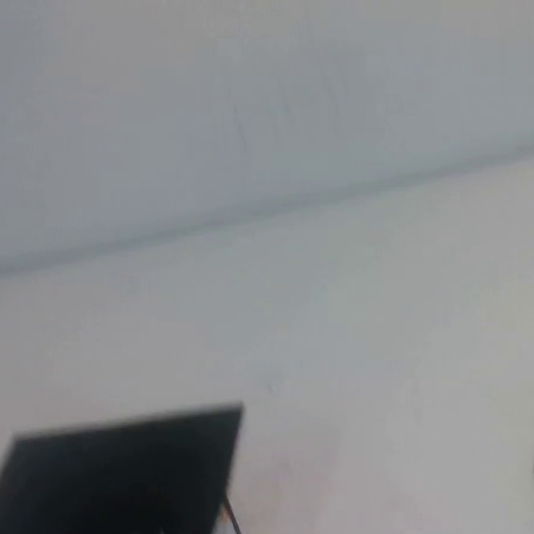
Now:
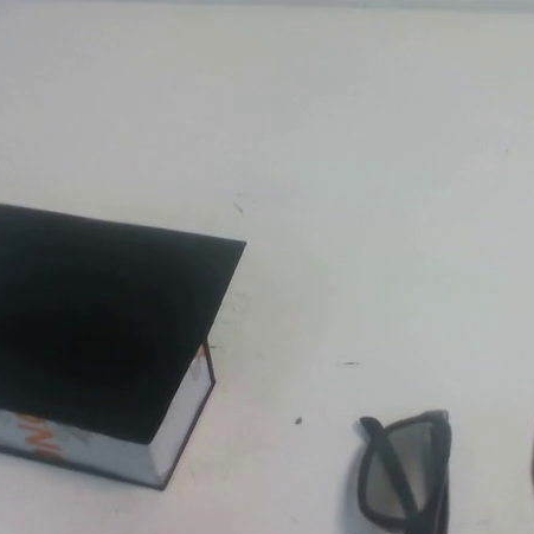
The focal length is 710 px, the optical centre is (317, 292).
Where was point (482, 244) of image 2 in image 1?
[483, 367]
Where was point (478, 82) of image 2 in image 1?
[453, 238]
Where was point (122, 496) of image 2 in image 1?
out of view
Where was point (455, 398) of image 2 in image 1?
[485, 505]
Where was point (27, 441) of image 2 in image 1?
out of view
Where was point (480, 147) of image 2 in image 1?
[465, 289]
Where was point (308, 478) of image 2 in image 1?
out of view
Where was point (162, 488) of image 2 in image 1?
out of view
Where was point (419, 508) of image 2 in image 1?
out of view
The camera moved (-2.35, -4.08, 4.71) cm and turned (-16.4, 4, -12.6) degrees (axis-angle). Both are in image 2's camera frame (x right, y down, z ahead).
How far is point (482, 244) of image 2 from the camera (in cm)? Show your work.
Match in image 1: (483, 367)
Lens distortion: small
Without the rotation = (483, 367) rotated by (16.4, -4, 12.6) degrees = (434, 193)
Disparity in y = 193 - 244 = -51 px
Pixels from centre = 193 - 292 = -99 px
Depth = (focal length * move down - pixels from centre * move ahead) / disparity = (710 * (-4.08) - (-99) * 4.71) / (-51) = (-2896.8 - (-466.29)) / (-51) = -2430.51 / (-51) = 47.7 cm
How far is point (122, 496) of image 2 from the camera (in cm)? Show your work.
Match in image 1: out of view, so can't triangulate
Estimated depth ≈ 34.4 cm
